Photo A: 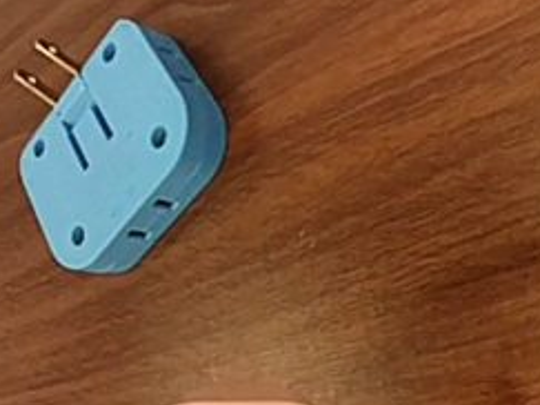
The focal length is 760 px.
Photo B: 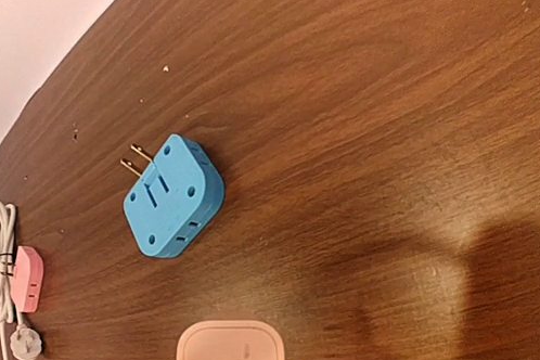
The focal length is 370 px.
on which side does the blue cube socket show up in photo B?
left
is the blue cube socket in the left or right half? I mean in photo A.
left
